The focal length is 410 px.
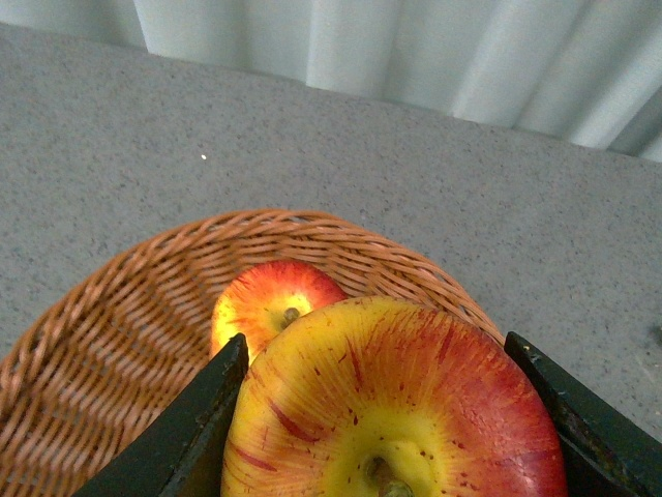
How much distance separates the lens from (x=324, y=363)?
0.234ft

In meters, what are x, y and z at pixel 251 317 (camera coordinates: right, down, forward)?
(-0.035, 0.028, 0.181)

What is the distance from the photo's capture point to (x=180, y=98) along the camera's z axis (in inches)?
14.58

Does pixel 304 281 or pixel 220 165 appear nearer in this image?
pixel 304 281

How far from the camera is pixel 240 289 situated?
18.9cm

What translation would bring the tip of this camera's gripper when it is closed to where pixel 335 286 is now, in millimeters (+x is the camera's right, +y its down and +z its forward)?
(-7, -6, 98)

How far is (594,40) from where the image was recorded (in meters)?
0.343

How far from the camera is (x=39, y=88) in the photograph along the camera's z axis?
0.360 metres

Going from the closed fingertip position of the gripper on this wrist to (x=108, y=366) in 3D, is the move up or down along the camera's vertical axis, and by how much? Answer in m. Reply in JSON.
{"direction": "down", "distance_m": 0.034}

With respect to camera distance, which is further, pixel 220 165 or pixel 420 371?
pixel 220 165

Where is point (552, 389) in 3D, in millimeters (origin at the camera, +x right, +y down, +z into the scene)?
(41, 25, 76)

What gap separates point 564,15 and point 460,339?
0.358 metres

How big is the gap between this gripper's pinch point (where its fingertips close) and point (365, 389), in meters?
0.031

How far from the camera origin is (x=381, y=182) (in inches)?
13.21

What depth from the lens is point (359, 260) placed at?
0.728 ft

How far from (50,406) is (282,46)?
0.349 meters

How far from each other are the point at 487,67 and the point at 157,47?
0.307 meters

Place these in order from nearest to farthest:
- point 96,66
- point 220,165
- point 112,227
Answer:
point 112,227
point 220,165
point 96,66

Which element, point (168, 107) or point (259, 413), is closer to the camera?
point (259, 413)

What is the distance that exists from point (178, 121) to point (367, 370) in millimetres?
340

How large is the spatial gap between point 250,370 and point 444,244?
9.96 inches

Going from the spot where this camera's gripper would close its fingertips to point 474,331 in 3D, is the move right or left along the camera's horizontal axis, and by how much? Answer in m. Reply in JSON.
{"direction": "right", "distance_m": 0.018}

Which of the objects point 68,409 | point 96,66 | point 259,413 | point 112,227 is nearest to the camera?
point 259,413

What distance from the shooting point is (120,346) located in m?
0.210

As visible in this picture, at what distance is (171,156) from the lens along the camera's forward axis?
329 millimetres

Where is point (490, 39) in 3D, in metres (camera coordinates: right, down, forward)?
(0.130, -0.175, 0.334)

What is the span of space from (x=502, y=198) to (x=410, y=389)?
1.016 feet
